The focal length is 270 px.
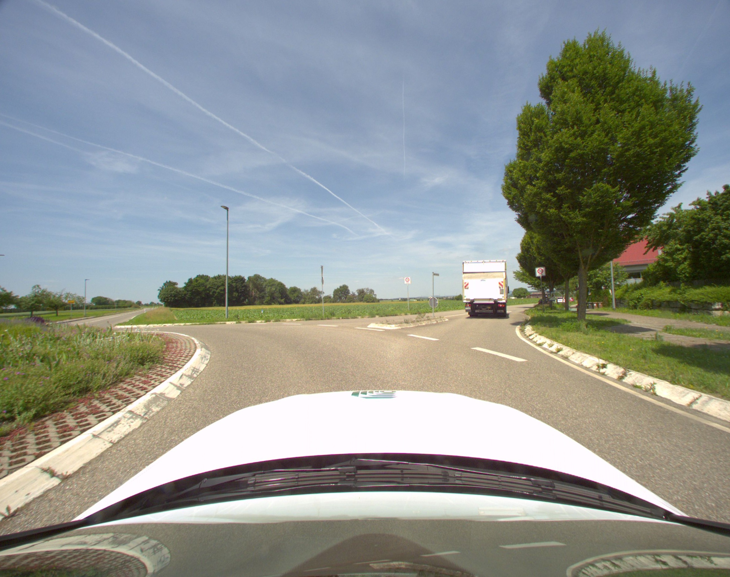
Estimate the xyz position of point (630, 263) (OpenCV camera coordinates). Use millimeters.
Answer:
(38486, -3382, 40428)

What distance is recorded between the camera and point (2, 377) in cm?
323

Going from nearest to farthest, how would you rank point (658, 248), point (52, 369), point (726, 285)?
point (52, 369)
point (726, 285)
point (658, 248)

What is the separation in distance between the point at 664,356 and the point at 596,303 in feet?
125

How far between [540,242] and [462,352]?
611cm

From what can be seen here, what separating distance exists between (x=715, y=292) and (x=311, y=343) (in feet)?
62.4

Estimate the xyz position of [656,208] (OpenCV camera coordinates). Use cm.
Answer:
(828, -224, 790)

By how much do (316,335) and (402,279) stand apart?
16596 mm

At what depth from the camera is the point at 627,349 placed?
19.5 ft

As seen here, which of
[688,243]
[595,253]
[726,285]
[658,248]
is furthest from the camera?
[658,248]

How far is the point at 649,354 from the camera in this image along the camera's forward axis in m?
5.43

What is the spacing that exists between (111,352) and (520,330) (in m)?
11.9

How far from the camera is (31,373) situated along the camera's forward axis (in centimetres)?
346

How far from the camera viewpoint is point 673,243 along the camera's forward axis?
59.6ft

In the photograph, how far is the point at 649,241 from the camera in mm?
20718

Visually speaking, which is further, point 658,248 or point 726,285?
point 658,248

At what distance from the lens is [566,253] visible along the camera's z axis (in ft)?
29.7

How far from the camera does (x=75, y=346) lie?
4.61m

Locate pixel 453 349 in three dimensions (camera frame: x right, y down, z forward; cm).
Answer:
(218, 162, 716)

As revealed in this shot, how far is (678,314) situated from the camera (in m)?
14.1

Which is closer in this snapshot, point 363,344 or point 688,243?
point 363,344

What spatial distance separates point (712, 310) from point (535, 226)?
37.7 ft

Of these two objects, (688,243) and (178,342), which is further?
(688,243)
